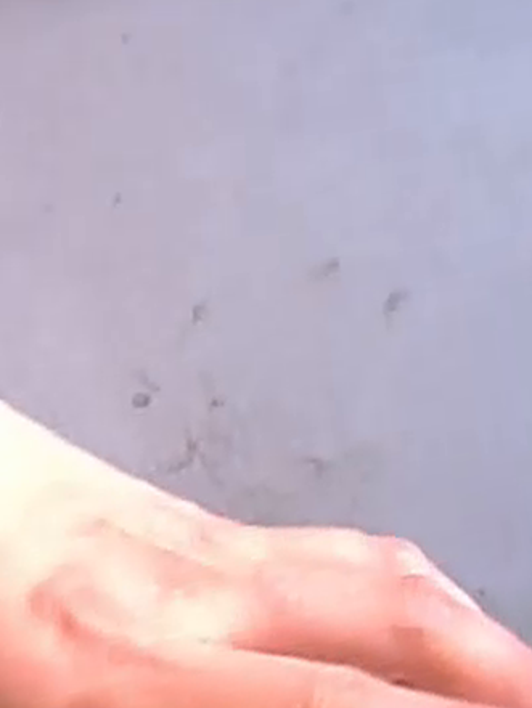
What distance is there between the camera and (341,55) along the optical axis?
0.334 metres

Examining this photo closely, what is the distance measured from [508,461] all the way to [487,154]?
3.47 inches

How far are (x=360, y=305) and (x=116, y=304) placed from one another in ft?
0.207

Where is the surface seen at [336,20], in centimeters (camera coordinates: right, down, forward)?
(2.0, -9.9, 33.8)

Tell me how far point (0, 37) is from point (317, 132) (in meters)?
0.099

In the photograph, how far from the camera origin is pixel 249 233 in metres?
0.316

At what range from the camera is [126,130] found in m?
0.331

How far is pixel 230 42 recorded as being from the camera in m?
0.336

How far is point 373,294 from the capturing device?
0.310 m

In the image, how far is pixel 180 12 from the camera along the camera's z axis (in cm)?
34.3

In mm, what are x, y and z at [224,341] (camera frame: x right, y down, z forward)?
(-10, -4, 306)

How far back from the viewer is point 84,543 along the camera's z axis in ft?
0.758

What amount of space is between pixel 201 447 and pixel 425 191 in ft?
0.299

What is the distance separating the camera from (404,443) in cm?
29.4

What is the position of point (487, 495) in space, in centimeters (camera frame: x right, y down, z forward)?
(5.4, 3.4, 28.8)

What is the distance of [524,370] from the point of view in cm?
30.0

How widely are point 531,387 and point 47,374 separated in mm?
122
